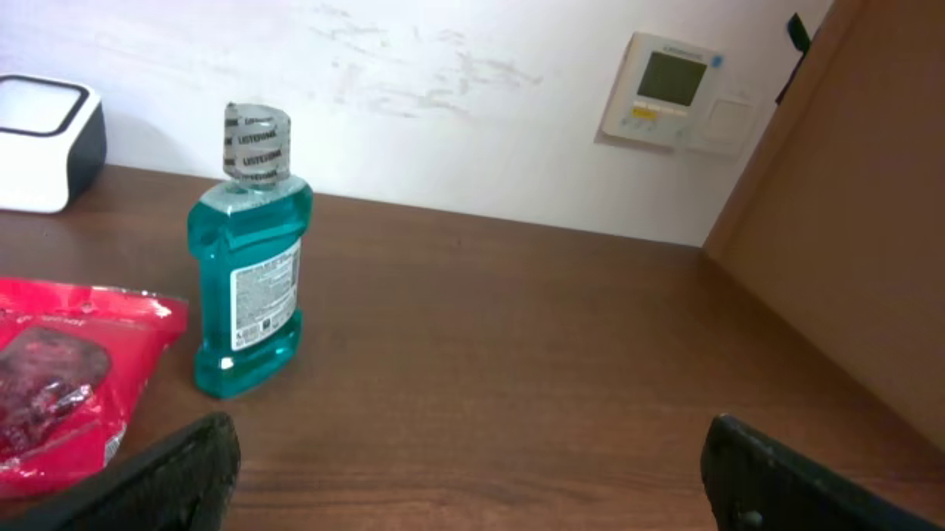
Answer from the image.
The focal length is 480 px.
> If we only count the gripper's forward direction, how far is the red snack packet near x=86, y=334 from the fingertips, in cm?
15.3
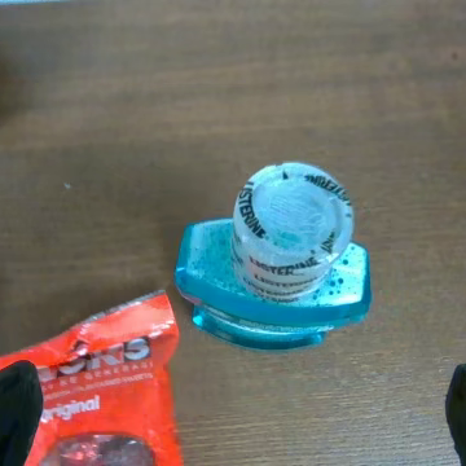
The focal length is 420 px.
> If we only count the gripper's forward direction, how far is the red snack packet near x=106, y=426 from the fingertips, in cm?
8.0
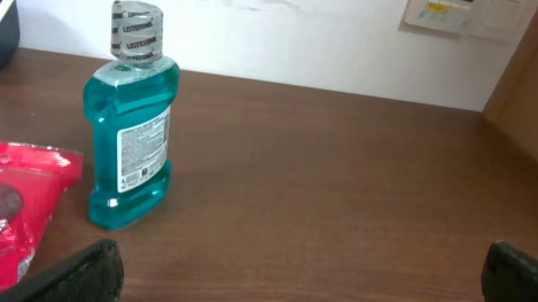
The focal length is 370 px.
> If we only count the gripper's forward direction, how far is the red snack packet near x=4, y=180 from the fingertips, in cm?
15.3
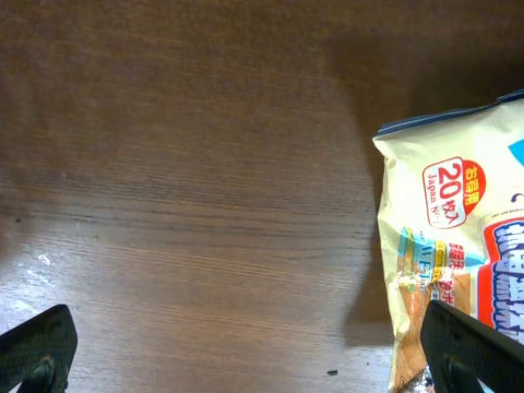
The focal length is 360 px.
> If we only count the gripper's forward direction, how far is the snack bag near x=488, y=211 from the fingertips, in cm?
9.8
